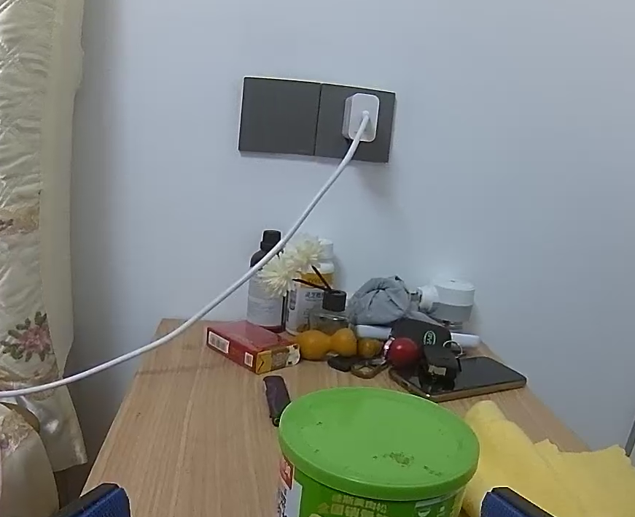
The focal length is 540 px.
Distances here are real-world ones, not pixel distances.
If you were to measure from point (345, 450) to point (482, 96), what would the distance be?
509 mm

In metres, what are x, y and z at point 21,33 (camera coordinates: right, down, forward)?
(-0.278, -0.230, 0.441)

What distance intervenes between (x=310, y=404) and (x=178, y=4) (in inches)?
19.30

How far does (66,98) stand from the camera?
0.53m

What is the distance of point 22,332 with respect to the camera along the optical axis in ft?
1.61

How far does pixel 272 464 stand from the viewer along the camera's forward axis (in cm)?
35.3

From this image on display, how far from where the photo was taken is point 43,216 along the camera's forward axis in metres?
0.49

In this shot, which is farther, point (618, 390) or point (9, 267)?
point (618, 390)

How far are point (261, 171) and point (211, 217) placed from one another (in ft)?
0.26

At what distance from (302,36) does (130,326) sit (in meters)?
0.40

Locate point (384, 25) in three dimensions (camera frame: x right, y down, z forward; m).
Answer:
(0.077, -0.272, 0.591)

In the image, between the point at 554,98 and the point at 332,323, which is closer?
the point at 332,323

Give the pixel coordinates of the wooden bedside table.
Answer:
[192, 453]

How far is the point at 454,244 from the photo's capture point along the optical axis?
654mm

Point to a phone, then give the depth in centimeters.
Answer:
(463, 376), 52.2 centimeters

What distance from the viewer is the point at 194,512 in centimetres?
29.0

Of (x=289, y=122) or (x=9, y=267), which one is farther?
(x=289, y=122)

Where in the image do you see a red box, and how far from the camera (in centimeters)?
(251, 345), 51.3 centimeters

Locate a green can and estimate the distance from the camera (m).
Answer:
[372, 496], 0.217 m

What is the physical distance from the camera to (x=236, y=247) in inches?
24.75

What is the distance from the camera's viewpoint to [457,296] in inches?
24.25

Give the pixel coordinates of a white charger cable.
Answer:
[225,296]
